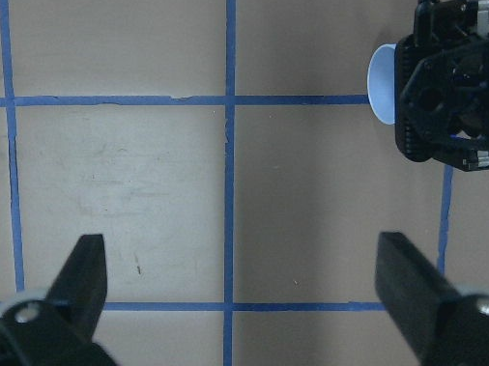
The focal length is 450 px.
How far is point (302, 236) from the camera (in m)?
0.507
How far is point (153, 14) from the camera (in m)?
0.475
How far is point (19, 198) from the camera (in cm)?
50.6
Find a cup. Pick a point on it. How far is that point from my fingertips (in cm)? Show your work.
Where the fingertips would meet: at (240, 242), depth ~ 15.9 cm
Cup: at (381, 86), depth ~ 46.3 cm
Forward = object depth - fingertip depth = 46.3 - 15.9 = 30.4 cm
Right of the fingertips ~ 16.6 cm
Down from the fingertips ~ -8.6 cm
Straight-line distance = sqrt(forward**2 + right**2 + down**2) = sqrt(30.4**2 + 16.6**2 + (-8.6)**2) = 35.7 cm
